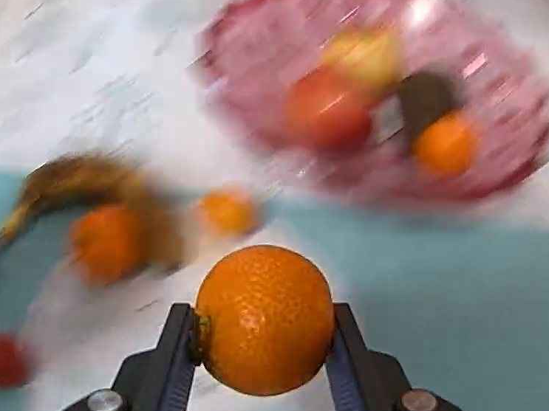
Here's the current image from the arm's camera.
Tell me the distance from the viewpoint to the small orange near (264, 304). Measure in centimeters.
Approximately 9.9 cm
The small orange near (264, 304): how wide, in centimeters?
Approximately 3.3 cm
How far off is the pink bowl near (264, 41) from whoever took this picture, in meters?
Approximately 0.373 m
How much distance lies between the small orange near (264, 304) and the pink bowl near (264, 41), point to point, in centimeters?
Approximately 31.7 cm
